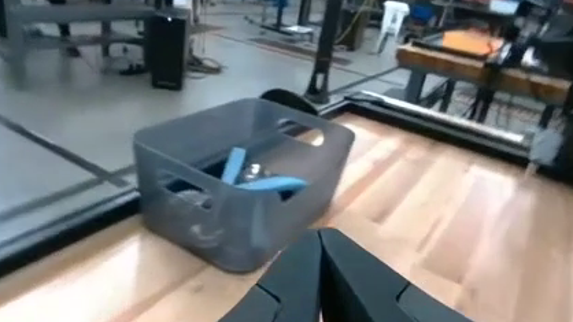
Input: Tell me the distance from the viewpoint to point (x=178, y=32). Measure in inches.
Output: approx. 140 in
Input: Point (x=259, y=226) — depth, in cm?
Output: approx. 34 cm
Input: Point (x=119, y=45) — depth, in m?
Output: approx. 4.23 m
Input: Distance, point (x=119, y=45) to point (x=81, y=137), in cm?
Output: approx. 197 cm
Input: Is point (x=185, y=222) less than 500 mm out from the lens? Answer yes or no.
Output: yes
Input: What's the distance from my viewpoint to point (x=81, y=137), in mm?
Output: approx. 2549 mm
